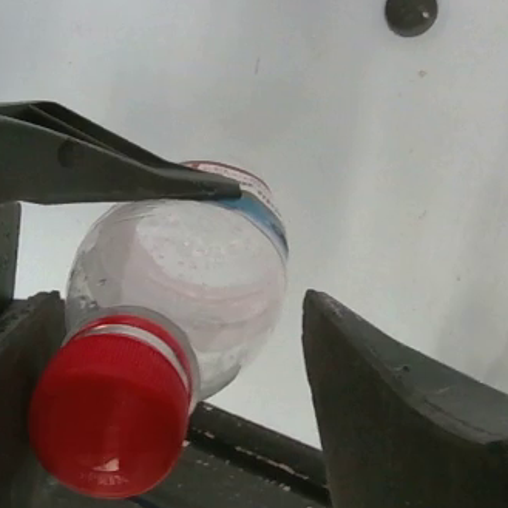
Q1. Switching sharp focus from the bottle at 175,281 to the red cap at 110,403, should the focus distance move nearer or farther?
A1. nearer

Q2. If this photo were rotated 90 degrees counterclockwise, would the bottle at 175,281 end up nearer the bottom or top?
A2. bottom

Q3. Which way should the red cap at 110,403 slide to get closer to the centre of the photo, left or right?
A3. right

